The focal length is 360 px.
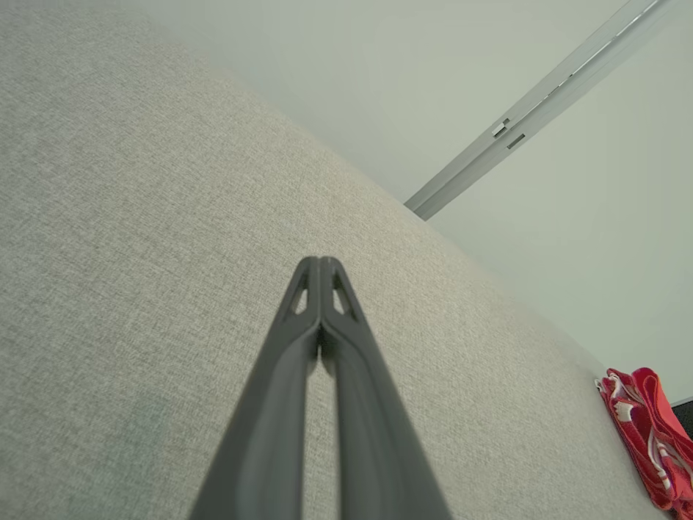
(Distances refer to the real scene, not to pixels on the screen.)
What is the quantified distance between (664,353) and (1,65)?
55.61 inches

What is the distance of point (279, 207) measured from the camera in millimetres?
269

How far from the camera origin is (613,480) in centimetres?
38.4

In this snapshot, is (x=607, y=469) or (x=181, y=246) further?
(x=607, y=469)

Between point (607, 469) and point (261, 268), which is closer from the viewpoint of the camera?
point (261, 268)

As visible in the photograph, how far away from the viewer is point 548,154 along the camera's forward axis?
0.72 metres

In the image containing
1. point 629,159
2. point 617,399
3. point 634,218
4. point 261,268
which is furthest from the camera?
point 634,218

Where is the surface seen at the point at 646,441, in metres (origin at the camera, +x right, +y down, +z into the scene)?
(0.354, 0.215, 0.450)

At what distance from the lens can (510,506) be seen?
25.4cm

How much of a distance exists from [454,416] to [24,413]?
252mm

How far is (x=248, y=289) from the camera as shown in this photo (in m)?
0.21

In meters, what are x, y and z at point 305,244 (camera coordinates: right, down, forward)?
(-0.030, -0.012, 0.265)

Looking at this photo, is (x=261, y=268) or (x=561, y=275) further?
(x=561, y=275)

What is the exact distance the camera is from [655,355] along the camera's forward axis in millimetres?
1038

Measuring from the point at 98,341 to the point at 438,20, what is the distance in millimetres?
661

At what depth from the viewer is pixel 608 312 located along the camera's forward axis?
37.61 inches

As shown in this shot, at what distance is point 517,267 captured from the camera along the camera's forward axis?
35.01 inches

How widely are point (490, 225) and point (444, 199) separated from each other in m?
0.12

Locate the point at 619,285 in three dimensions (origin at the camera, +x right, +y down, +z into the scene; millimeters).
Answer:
(641, 59, 902)

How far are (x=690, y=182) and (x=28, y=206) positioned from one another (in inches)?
40.09

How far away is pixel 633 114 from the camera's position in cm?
66.6

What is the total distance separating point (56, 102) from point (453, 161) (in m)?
0.68

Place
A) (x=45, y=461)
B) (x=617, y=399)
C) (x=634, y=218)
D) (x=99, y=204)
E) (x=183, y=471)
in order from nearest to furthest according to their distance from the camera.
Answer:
(x=45, y=461) < (x=183, y=471) < (x=99, y=204) < (x=617, y=399) < (x=634, y=218)
